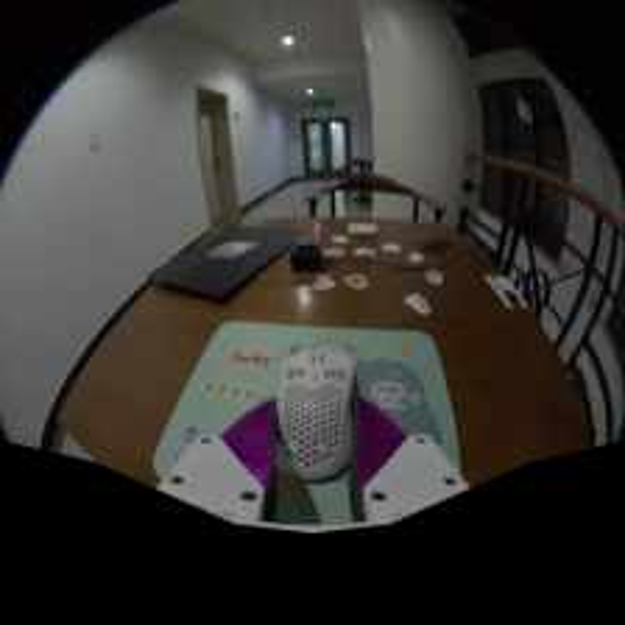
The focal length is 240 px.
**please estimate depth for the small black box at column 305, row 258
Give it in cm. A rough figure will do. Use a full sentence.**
The distance from the camera to the small black box at column 305, row 258 is 40 centimetres.

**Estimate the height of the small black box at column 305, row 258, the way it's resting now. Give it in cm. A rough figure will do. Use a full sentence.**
The small black box at column 305, row 258 rises 3 centimetres from the work surface.

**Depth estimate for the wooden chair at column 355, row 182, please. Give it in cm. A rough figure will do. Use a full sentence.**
The wooden chair at column 355, row 182 is at a depth of 123 centimetres.

